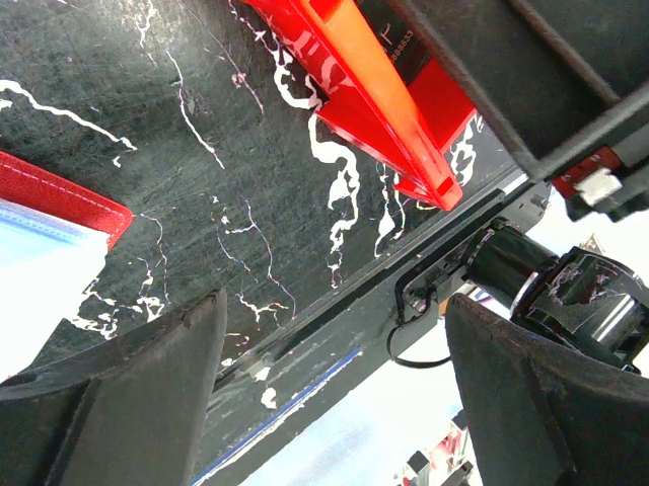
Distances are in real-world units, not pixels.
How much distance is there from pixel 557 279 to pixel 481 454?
0.259 m

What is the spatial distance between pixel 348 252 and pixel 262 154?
0.106 meters

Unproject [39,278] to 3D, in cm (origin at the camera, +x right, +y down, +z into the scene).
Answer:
(-10.3, 1.3, 16.1)

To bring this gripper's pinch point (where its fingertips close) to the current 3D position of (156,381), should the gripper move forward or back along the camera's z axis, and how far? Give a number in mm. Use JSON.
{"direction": "back", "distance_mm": 53}

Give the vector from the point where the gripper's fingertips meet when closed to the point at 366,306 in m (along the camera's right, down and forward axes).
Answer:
(0.030, 0.031, 0.196)

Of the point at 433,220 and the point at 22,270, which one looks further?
the point at 433,220

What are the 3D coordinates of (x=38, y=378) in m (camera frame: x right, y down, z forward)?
(-0.050, 0.024, 0.077)

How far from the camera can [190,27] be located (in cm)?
15.5

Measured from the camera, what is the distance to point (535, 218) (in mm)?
443

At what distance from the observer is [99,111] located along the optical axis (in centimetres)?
15.3

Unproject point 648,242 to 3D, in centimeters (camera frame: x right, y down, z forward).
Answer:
(43.4, -0.1, 56.5)

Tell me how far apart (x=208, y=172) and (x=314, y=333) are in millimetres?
168

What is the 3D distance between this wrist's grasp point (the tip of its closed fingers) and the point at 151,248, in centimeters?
9.3

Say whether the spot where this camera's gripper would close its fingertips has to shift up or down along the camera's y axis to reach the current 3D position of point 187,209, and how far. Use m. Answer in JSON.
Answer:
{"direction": "up", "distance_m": 0.034}

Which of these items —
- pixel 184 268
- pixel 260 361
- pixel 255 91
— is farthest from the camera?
pixel 260 361

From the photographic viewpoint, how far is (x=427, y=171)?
0.151 meters

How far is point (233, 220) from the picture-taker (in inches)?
8.45

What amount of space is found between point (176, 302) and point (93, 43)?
0.123 metres

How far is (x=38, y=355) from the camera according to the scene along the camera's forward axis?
19.0cm

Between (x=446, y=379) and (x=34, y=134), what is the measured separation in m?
0.564

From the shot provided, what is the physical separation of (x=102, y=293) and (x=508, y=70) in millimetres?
178

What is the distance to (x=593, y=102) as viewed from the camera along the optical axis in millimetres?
104

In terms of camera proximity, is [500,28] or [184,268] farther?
[184,268]

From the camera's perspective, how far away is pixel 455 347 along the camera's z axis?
136mm

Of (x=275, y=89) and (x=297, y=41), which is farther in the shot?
(x=275, y=89)

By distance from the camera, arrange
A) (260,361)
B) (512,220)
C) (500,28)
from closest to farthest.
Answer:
1. (500,28)
2. (260,361)
3. (512,220)

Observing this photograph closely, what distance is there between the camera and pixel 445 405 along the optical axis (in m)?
0.668
